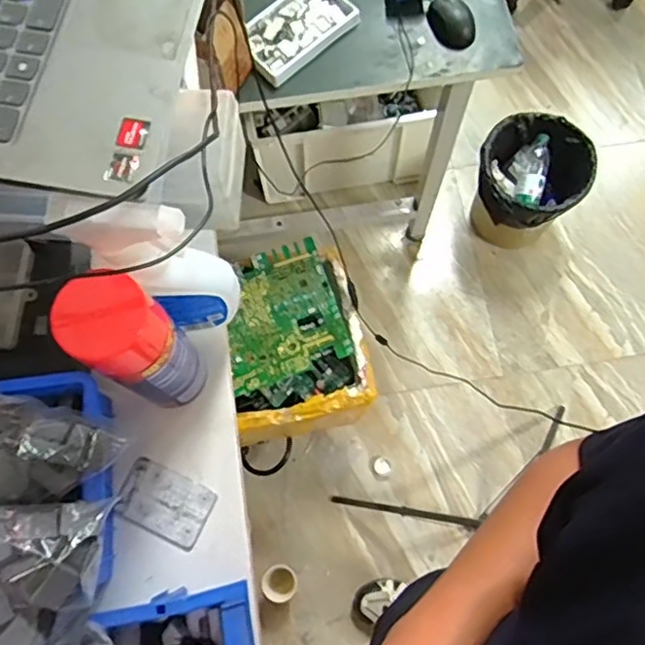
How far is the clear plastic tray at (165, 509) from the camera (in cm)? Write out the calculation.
Endpoints: (122, 483), (205, 525)
True size ≈ 8.2 cm
Size in pixels = √((205 - 122)² + (525 - 483)²) = 93 px
Focal length ≈ 620 px
Distance = focal length × true size / size in pixels = 620 × 8.2 / 93 = 54.7 cm
